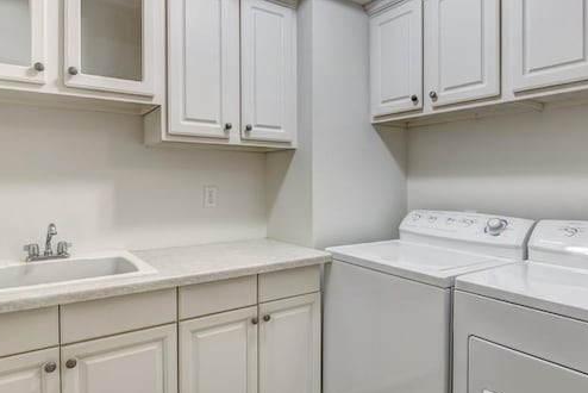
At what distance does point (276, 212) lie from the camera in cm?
231

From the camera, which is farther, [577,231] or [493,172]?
[493,172]

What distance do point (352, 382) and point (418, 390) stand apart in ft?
1.28

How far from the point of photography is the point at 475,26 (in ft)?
5.46

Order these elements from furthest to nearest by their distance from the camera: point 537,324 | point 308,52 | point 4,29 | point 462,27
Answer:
1. point 308,52
2. point 462,27
3. point 4,29
4. point 537,324

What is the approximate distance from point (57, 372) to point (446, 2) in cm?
215

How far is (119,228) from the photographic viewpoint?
1.95 metres

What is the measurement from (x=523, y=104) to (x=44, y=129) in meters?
2.11

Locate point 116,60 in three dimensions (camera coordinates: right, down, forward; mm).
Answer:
(-754, -580, 1647)

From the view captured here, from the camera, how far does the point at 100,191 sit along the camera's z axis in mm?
1901

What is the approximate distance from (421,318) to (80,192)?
62.7 inches

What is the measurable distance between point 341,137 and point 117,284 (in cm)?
129

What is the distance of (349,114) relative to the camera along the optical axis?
2.14 m

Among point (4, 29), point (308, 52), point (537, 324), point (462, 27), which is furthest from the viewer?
point (308, 52)

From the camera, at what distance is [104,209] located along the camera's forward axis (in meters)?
1.91

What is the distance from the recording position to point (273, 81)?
2020 mm

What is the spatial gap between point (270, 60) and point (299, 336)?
1383 mm

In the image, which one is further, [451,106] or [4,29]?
[451,106]

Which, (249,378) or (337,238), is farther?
(337,238)

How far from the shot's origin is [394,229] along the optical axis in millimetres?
2354

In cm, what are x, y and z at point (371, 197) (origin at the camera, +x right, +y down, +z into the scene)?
(45, 0, 225)

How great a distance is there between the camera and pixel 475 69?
1683 millimetres

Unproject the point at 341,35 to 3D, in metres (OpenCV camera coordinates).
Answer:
(0.26, -0.89, 2.09)
